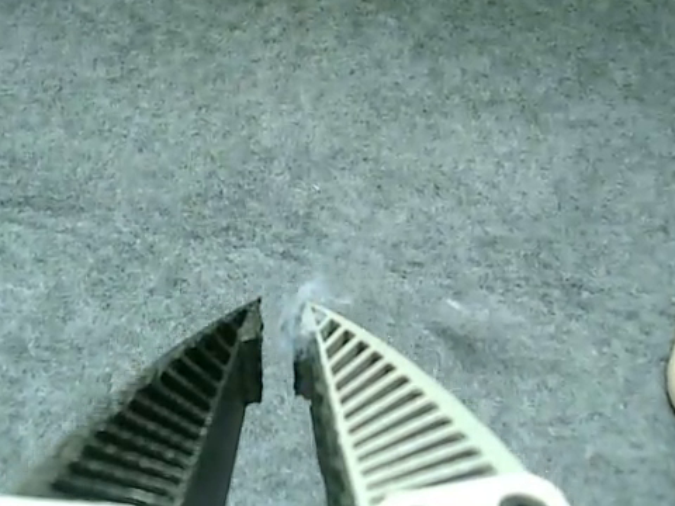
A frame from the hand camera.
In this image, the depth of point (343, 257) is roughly 212 millimetres.
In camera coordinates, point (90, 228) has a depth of 210 millimetres.
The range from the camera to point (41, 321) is 199 millimetres.
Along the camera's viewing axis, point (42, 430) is 189 millimetres out.
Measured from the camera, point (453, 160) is 226 millimetres away.
